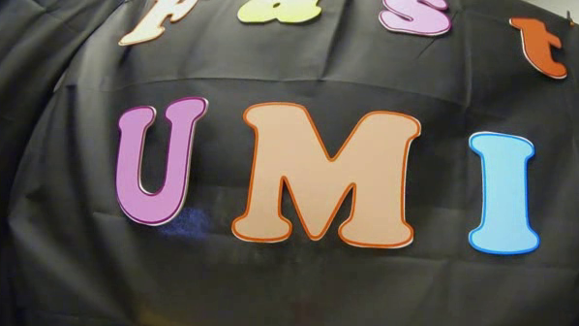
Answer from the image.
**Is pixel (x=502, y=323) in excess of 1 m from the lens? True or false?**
false

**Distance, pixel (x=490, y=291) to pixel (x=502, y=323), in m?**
0.094 m

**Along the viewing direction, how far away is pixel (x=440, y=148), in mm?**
582 mm

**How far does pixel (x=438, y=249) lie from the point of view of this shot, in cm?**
51.6 cm

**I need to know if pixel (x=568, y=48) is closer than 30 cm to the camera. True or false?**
false

